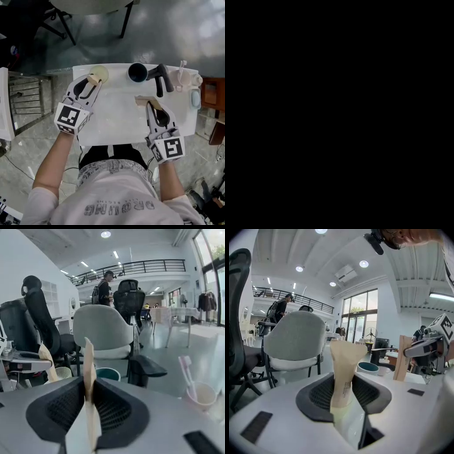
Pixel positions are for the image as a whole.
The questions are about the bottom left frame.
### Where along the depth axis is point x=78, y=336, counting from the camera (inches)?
23.2 inches

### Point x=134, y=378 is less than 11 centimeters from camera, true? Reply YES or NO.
NO

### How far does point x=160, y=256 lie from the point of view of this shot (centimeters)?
402.5 centimeters

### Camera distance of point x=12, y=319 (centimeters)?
69.8 centimeters

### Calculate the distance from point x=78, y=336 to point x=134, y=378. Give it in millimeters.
488 millimeters

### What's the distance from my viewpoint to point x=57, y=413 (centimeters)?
5.9 centimeters

